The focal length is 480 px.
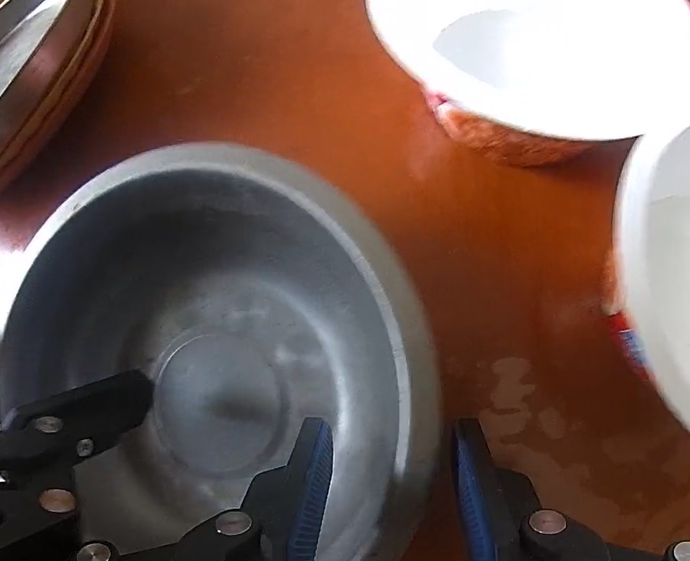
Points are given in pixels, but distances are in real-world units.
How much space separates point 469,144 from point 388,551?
0.13m

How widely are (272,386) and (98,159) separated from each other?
5.16 inches

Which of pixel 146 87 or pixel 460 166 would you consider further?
pixel 146 87

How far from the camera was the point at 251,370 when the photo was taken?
15.0 cm

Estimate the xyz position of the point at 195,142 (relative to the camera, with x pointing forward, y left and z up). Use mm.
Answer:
(183, 61, 56)

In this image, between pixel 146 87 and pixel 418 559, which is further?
pixel 146 87

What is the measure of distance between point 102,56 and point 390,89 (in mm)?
136

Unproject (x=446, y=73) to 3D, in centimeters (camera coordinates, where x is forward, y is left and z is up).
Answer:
(11.4, -2.5, 5.4)

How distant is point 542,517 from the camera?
0.238 ft

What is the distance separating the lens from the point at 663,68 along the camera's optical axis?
0.11m

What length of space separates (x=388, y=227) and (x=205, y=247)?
6.2 centimetres

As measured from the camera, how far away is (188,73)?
192mm

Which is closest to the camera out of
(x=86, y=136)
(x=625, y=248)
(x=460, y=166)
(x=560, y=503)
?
(x=625, y=248)

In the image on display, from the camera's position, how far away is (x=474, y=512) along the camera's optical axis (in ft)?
0.27

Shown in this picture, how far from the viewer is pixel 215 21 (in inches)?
7.81

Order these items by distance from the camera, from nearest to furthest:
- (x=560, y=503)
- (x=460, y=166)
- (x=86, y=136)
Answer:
(x=560, y=503)
(x=460, y=166)
(x=86, y=136)

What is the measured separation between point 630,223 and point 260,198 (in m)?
0.10

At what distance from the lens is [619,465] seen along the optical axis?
0.13 metres

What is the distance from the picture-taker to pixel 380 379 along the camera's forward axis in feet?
0.40

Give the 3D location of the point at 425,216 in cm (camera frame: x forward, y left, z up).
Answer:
(16.2, -2.8, 2.2)

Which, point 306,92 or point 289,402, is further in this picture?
point 306,92

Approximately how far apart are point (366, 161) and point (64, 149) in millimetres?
147

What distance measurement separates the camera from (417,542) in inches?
5.43
